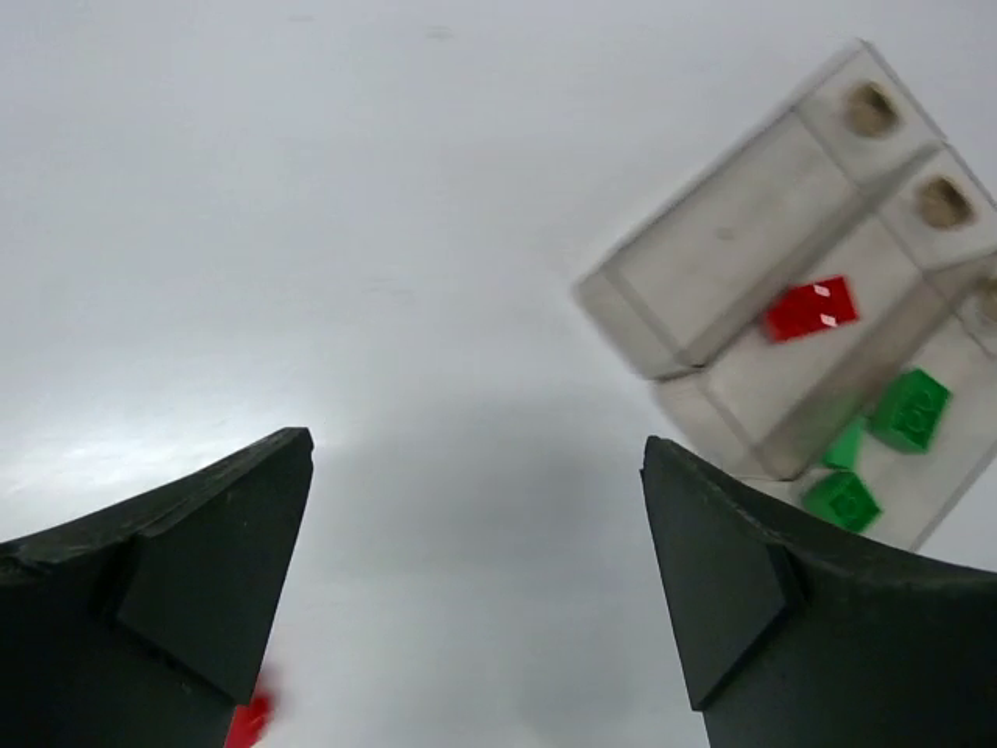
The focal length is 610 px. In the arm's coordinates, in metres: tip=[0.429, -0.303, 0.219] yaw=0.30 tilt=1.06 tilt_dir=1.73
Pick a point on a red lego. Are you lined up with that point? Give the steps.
Red lego: at (821, 304)
Going straight down, the gripper lands at: (401, 466)
Error right in the image ~ 0.262 m
Error up in the image ~ 0.105 m
Image right, in the arm's axes = (cos(yaw), sin(yaw)) = (cos(0.30), sin(0.30)) = (0.955, 0.296)
Image up, in the arm's axes = (-sin(yaw), cos(yaw)) = (-0.296, 0.955)
Move = error right * image right + error up * image up = 0.262 * (0.955, 0.296) + 0.105 * (-0.296, 0.955) = (0.219, 0.178) m
New position = tip + move = (0.429, -0.303) + (0.219, 0.178) = (0.648, -0.125) m
Distance to move = sqrt(0.219**2 + 0.178**2) = 0.282 m
Lined up (within 0.02 m)? 0.282 >= 0.02, so no
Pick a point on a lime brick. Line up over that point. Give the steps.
Lime brick: at (905, 419)
Going straight down, the gripper lands at: (401, 466)
Error right in the image ~ 0.318 m
Error up in the image ~ 0.032 m
Image right, in the arm's axes = (cos(yaw), sin(yaw)) = (cos(0.30), sin(0.30)) = (0.955, 0.296)
Image up, in the arm's axes = (-sin(yaw), cos(yaw)) = (-0.296, 0.955)
Move = error right * image right + error up * image up = 0.318 * (0.955, 0.296) + 0.032 * (-0.296, 0.955) = (0.294, 0.125) m
New position = tip + move = (0.429, -0.303) + (0.294, 0.125) = (0.723, -0.178) m
Distance to move = sqrt(0.294**2 + 0.125**2) = 0.319 m
Lined up to begin with (within 0.02 m)? 0.319 >= 0.02, so no
